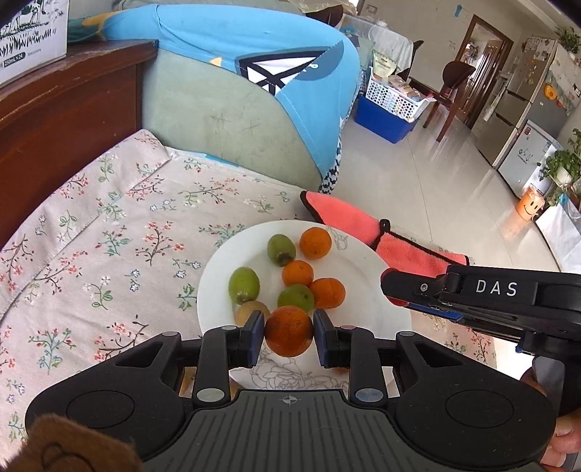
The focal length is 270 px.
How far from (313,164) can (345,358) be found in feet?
1.059

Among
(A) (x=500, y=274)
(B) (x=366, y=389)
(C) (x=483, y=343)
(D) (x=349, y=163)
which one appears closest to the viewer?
(B) (x=366, y=389)

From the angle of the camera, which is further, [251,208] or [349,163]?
[349,163]

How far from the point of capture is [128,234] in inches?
10.18

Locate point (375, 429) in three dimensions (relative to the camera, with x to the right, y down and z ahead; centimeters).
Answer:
(1.9, 3.9, 4.9)

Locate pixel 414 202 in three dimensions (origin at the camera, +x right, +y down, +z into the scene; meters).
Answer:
(0.560, -0.224, 1.130)

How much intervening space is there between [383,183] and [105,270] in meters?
1.164

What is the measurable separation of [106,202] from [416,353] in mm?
349

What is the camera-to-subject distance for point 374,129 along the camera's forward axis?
5.161 ft

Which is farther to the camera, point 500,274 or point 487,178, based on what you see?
point 487,178

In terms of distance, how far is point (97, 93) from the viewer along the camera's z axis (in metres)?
0.233

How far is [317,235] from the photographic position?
10.71 inches

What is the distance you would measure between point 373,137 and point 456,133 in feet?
6.685

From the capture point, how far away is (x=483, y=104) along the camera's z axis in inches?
119.62

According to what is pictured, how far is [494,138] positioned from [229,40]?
10.642 feet

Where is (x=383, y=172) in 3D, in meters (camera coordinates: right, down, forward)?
(0.451, -0.385, 1.238)

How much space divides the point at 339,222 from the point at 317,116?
14.1 centimetres

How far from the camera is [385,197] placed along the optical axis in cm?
108.4

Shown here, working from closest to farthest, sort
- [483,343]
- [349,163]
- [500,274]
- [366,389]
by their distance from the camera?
1. [366,389]
2. [500,274]
3. [483,343]
4. [349,163]

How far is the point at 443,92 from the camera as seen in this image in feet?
6.201

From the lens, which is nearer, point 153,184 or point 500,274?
point 500,274

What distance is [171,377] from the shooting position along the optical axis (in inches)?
2.93

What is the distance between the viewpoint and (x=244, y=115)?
1.111ft
